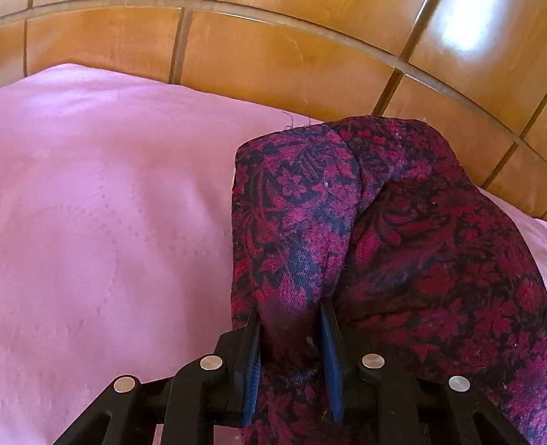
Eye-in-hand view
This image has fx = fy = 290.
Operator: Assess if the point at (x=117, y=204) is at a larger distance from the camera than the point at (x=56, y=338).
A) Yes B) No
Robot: A
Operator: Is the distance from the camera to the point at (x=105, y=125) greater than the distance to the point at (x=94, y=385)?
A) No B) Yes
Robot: B
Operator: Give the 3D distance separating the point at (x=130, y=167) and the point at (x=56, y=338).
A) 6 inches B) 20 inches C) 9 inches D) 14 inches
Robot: A
